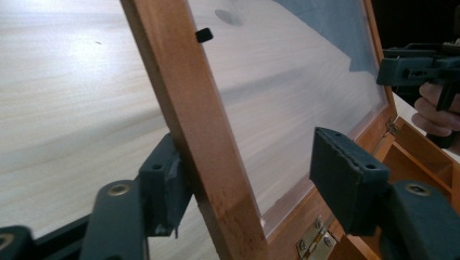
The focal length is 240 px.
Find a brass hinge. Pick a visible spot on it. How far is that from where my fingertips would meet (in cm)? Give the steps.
Where the fingertips would meet: pixel (250, 145), depth ~ 11.4 cm
Brass hinge: pixel (317, 243), depth ~ 9.8 cm
Forward = object depth - fingertip depth = 9.8 - 11.4 = -1.6 cm
Right of the fingertips ~ 2.7 cm
Down from the fingertips ~ 4.0 cm
Total distance = sqrt(forward**2 + right**2 + down**2) = sqrt((-1.6)**2 + 2.7**2 + 4.0**2) = 5.1 cm
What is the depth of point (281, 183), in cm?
11.6
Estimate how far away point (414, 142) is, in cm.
24.6
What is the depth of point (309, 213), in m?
0.11
